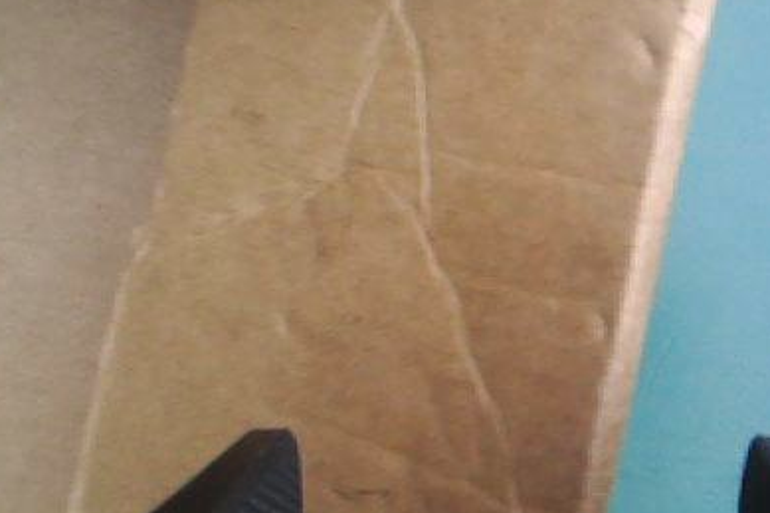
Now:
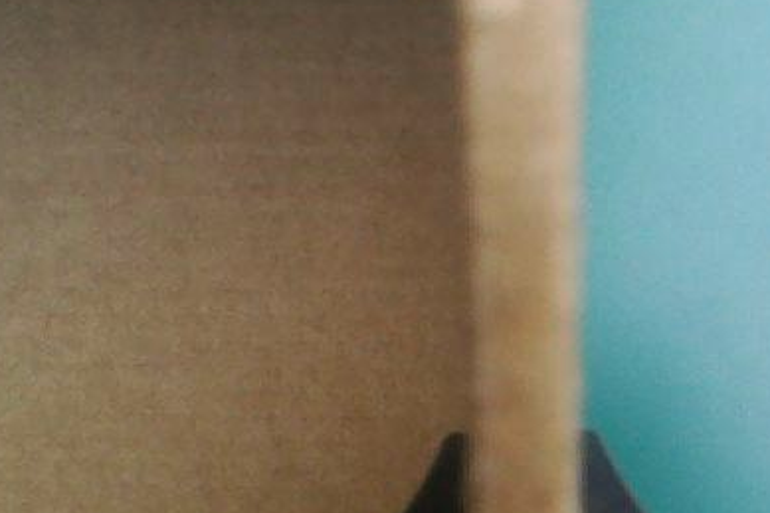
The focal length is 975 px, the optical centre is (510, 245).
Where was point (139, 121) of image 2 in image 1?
out of view
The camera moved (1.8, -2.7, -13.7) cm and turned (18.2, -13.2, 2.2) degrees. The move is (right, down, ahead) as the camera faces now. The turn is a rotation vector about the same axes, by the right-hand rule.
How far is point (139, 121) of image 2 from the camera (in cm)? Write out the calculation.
In image 1: out of view, so can't triangulate
Depth ≈ 15.6 cm
